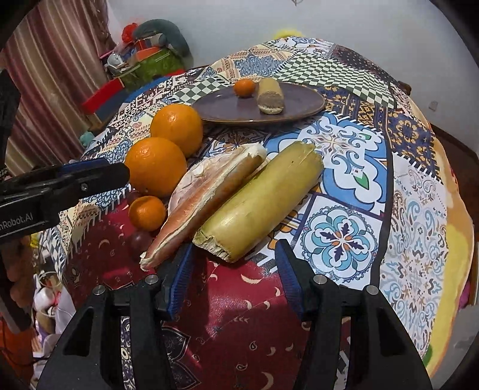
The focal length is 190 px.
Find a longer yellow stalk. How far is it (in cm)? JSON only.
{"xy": [260, 204], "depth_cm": 11.4}
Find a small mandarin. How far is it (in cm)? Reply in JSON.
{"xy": [147, 213], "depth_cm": 13.8}
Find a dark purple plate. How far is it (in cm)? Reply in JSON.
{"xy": [227, 108], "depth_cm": 25.4}
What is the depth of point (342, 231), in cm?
11.8
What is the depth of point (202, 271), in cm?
12.1
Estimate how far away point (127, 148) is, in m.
0.243
